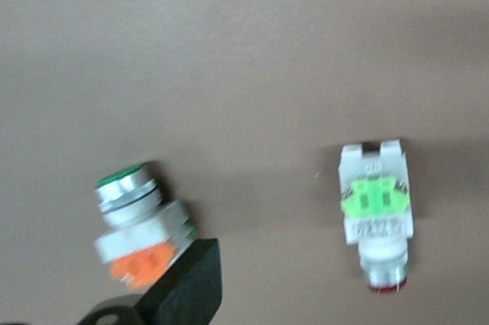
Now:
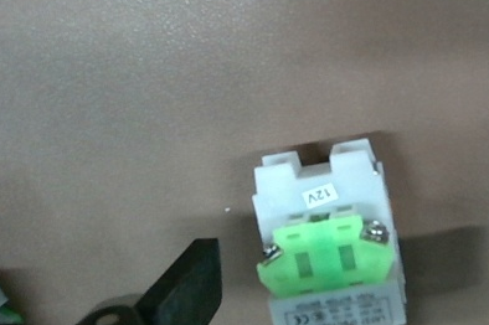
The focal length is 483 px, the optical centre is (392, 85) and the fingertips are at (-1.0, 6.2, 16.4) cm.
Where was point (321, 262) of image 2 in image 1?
[373, 201]
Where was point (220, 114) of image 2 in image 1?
[317, 118]
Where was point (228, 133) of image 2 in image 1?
[323, 132]
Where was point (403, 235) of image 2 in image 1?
[413, 194]
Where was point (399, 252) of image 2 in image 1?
[410, 200]
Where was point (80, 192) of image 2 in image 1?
[233, 161]
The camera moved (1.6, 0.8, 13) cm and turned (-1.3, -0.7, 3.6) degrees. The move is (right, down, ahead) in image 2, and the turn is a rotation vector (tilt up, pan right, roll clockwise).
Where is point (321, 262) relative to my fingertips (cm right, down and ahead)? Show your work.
Match in image 1: (373, 201)
Lens distortion: small
Corrected for the turn = (373, 201) rotated by (1.3, 0.7, -3.6) degrees = (386, 190)
Disparity in y = 190 - 262 = -72 px
Pixels from centre = 190 - 85 = 105 px
Depth = (focal length * move down - pixels from centre * move ahead) / disparity = (483 * 0.8 - 105 * 13) / (-72) = (386.4 - 1365) / (-72) = -978.6 / (-72) = 13.6 cm
Right of the camera = (x - centre x) * depth / focal length = (321 - 392) * 13.6 / 483 = -2.0 cm
Down from the camera = (y - centre y) * depth / focal length = (262 - 85) * 13.6 / 483 = 5.0 cm
Offset = (right, down, depth) - fingertips = (-2.0, 5.0, 13.6) - (-1.0, 6.2, 16.4) = (-1.0, -1.2, -2.8) cm
Is that point where the fingertips would close? maybe
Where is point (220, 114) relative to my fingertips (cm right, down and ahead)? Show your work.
Match in image 1: (317, 118)
Lens distortion: small
Corrected for the turn = (317, 118) rotated by (1.3, 0.7, -3.6) degrees = (325, 111)
Disparity in x = 325 - 220 = 105 px
Pixels from centre = 325 - 392 = -67 px
Depth = (focal length * move right - pixels from centre * move ahead) / disparity = (483 * 1.6 - (-67) * 13) / 105 = (772.8 - (-871)) / 105 = 1643.8 / 105 = 15.7 cm
Right of the camera = (x - centre x) * depth / focal length = (220 - 392) * 15.7 / 483 = -5.6 cm
Down from the camera = (y - centre y) * depth / focal length = (114 - 85) * 15.7 / 483 = 0.9 cm
Offset = (right, down, depth) - fingertips = (-5.6, 0.9, 15.7) - (-1.0, 6.2, 16.4) = (-4.6, -5.3, -0.7) cm
Is that point where the fingertips would close? no
